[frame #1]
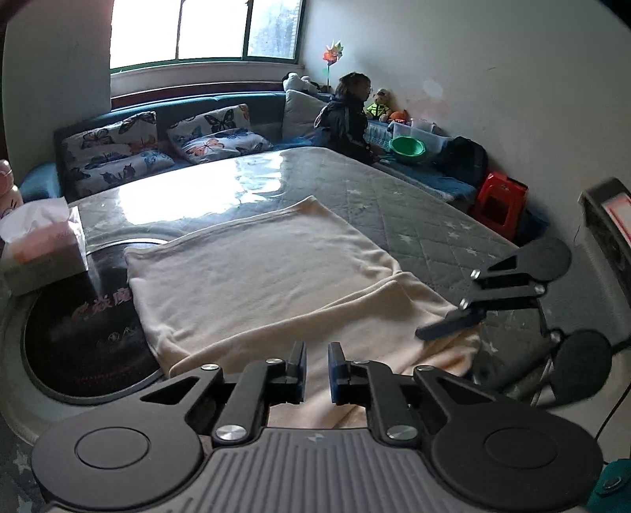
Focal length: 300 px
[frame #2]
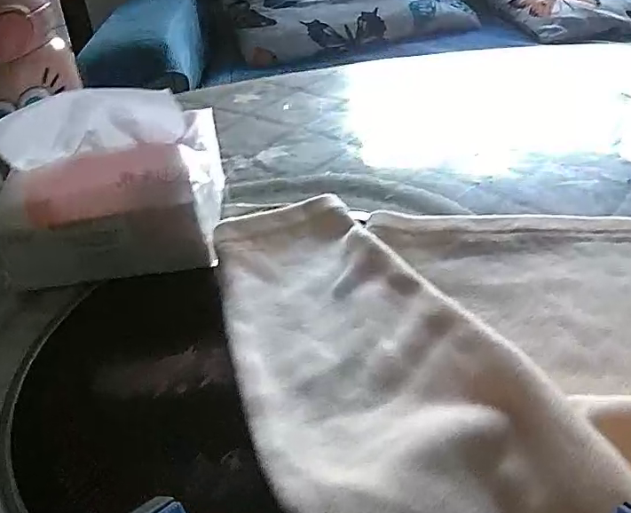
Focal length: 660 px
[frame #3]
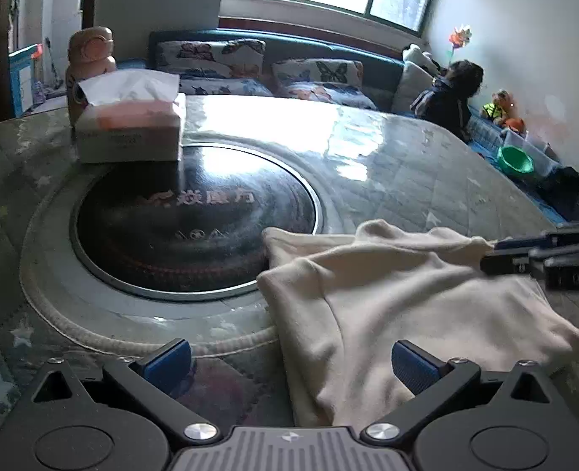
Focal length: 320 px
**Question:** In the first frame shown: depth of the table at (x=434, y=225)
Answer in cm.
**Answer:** 46.3 centimetres.

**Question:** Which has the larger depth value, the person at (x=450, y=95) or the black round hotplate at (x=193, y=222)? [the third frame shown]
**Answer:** The person.

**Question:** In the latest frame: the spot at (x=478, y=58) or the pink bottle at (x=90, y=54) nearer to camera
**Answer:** The pink bottle at (x=90, y=54).

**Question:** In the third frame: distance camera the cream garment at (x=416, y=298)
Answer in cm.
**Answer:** 20.2 centimetres.

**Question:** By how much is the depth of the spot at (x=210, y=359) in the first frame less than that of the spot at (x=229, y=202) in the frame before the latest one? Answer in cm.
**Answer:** 19.5 centimetres.

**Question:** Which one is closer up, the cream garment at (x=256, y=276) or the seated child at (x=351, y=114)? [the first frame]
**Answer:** The cream garment.

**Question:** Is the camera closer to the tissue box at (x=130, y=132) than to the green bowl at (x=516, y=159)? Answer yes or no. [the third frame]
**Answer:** Yes.

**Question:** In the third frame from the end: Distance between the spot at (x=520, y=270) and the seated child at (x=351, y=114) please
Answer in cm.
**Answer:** 175.0 centimetres.

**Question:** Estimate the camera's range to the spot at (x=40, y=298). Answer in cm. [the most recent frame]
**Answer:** 16.7 centimetres.

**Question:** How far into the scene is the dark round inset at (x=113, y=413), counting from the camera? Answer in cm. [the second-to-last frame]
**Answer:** 27.3 centimetres.

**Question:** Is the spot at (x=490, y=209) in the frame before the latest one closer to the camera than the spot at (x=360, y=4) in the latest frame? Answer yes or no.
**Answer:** Yes.

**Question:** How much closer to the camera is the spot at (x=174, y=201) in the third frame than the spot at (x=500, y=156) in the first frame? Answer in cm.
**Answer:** 139.9 centimetres.

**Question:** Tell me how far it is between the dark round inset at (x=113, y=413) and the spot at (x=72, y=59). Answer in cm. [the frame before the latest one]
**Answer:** 28.8 centimetres.

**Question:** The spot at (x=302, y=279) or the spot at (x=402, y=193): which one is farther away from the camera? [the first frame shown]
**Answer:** The spot at (x=402, y=193).

